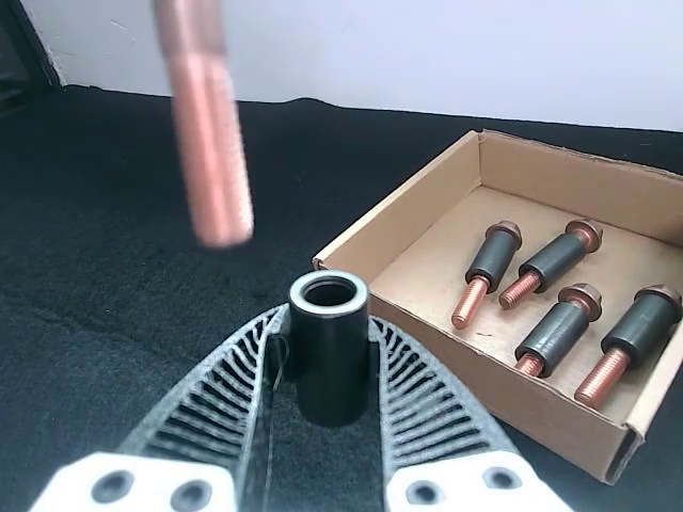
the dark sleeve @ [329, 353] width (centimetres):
2
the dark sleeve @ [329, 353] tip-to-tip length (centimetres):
4
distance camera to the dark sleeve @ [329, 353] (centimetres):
11
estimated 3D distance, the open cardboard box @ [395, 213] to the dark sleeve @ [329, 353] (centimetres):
17
